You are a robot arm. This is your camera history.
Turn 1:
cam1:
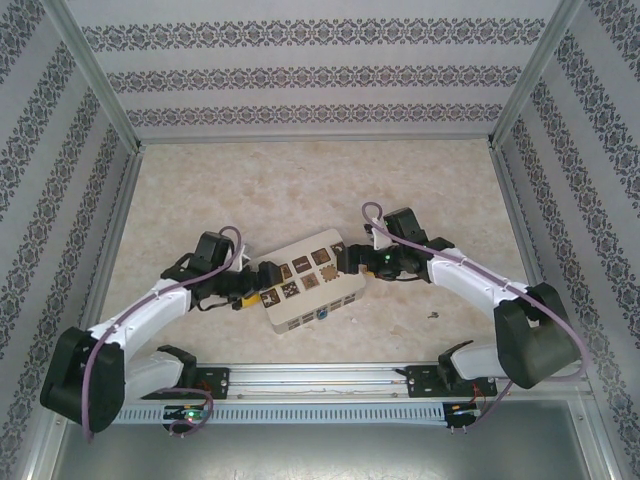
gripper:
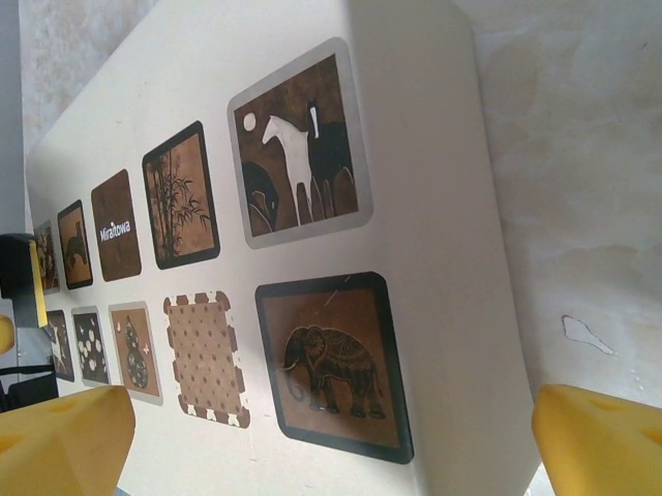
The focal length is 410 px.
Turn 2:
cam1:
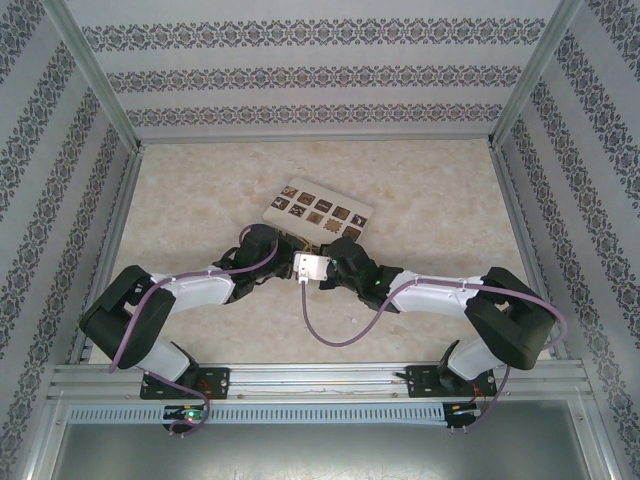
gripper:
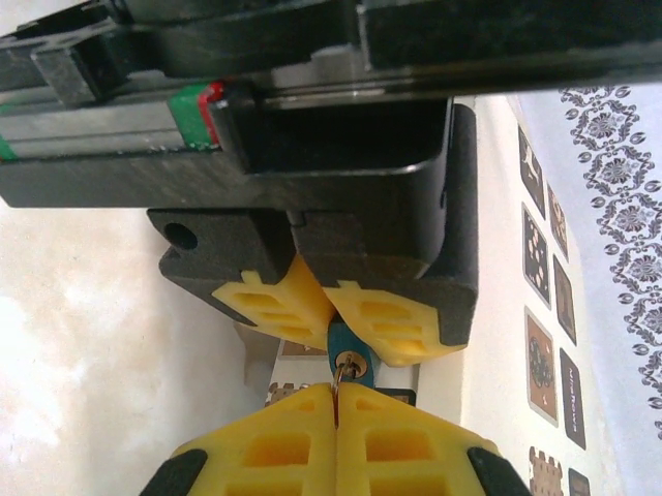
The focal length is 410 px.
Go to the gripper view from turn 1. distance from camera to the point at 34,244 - 251mm
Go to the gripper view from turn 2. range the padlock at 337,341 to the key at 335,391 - 16mm
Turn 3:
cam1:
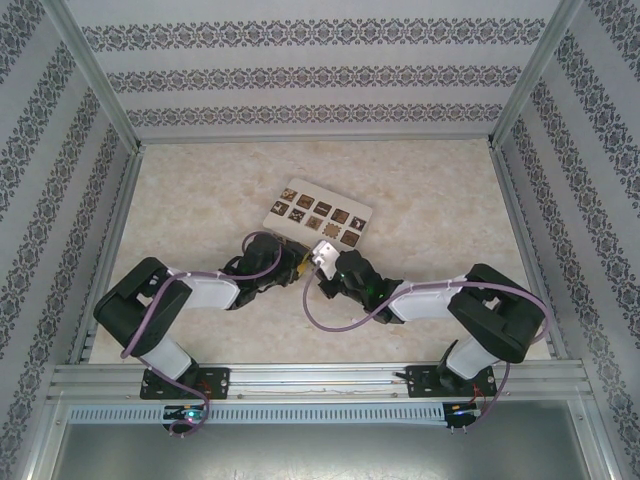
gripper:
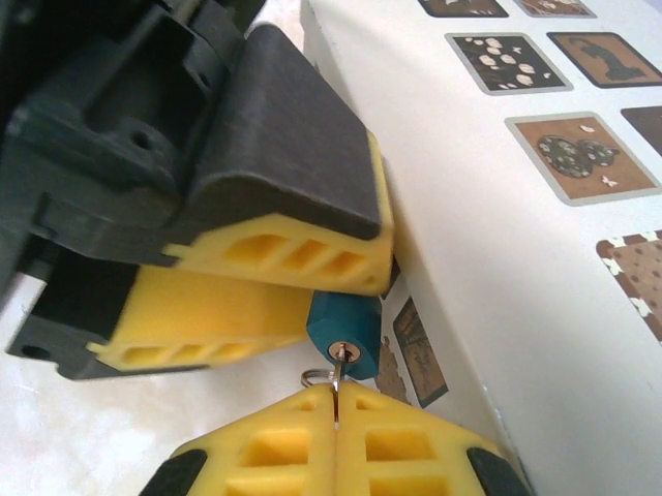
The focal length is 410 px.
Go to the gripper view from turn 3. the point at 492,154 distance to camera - 120mm
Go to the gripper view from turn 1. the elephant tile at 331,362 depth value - 89mm
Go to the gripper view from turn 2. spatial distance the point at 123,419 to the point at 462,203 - 145mm
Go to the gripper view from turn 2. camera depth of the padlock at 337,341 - 100mm
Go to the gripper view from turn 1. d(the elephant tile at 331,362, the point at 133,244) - 100mm
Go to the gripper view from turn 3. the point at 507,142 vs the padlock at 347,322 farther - the point at 507,142
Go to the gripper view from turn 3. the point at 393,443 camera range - 72mm
